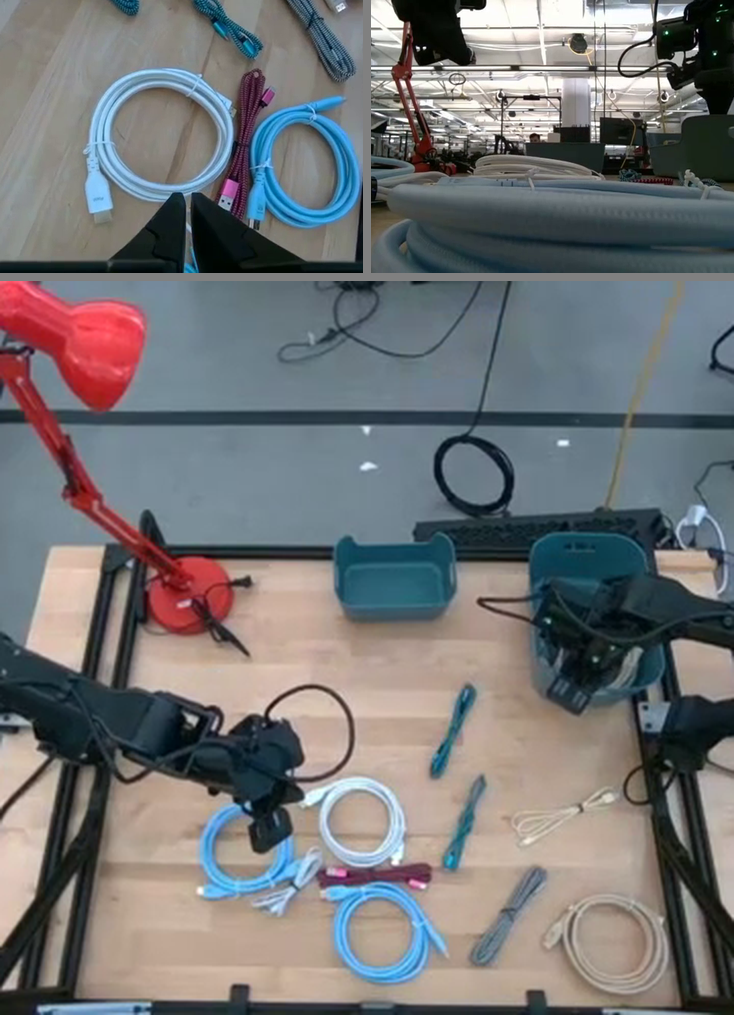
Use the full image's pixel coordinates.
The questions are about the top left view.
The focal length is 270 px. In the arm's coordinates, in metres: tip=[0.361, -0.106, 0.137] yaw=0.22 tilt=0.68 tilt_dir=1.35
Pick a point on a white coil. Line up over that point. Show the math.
White coil: pixel (154, 133)
Spot straight below the gripper: (121, 214)
Error right in the image ≈ 0.029 m
Error up in the image ≈ 0.076 m
Image right, in the arm's axes = (cos(yaw), sin(yaw)) = (cos(0.22), sin(0.22)) = (0.976, 0.218)
Image up, in the arm's axes = (-sin(yaw), cos(yaw)) = (-0.218, 0.976)
Move = error right · image right + error up · image up = 0.029 · (0.976, 0.218) + 0.076 · (-0.218, 0.976) = (0.012, 0.080) m
New position = tip + move = (0.361, -0.106) + (0.012, 0.080) = (0.373, -0.026) m
Distance to move = √(0.012² + 0.080²) = 0.081 m
Lined up before moving (within 0.02 m)? 0.081 ≥ 0.02, so no
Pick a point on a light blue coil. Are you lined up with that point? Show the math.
Light blue coil: pixel (307, 164)
Spot straight below the gripper: (121, 214)
Error right in the image ≈ 0.207 m
Error up in the image ≈ 0.057 m
Image right, in the arm's axes = (cos(yaw), sin(yaw)) = (cos(0.22), sin(0.22)) = (0.976, 0.218)
Image up, in the arm's axes = (-sin(yaw), cos(yaw)) = (-0.218, 0.976)
Move = error right · image right + error up · image up = 0.207 · (0.976, 0.218) + 0.057 · (-0.218, 0.976) = (0.190, 0.101) m
New position = tip + move = (0.361, -0.106) + (0.190, 0.101) = (0.551, -0.005) m
Distance to move = √(0.190² + 0.101²) = 0.215 m
Lined up (within 0.02 m)? 0.215 ≥ 0.02, so no
